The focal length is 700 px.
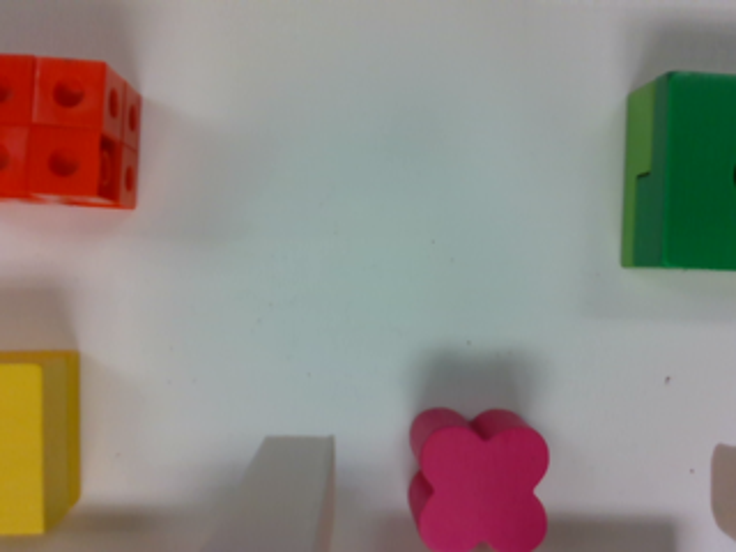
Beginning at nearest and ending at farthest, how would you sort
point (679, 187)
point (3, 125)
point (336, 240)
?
point (3, 125) < point (679, 187) < point (336, 240)

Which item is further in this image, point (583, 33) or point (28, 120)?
point (583, 33)

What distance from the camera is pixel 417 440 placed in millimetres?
226

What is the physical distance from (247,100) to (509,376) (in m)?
0.129

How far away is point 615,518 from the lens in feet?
0.804

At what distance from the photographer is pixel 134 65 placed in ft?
0.765

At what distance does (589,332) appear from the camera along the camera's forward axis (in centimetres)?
24.3

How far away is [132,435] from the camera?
0.235 m

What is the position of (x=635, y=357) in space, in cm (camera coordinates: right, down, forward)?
(9.2, 2.9, 24.5)

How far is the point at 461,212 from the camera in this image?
0.788ft

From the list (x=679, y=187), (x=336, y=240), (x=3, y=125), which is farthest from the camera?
(x=336, y=240)

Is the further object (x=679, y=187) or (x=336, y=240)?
(x=336, y=240)

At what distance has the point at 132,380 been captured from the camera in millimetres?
235

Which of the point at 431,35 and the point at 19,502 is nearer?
the point at 19,502

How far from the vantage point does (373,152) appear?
0.781ft

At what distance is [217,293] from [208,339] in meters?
0.016

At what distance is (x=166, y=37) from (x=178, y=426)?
0.128 m

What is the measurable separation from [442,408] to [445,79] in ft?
0.366

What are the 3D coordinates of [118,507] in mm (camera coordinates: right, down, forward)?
(-83, 77, 235)

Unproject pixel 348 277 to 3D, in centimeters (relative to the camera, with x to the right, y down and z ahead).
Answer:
(-0.7, 0.1, 23.8)

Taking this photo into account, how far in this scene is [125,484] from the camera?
9.24 inches

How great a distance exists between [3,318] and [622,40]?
0.743 ft

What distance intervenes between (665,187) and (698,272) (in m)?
0.045
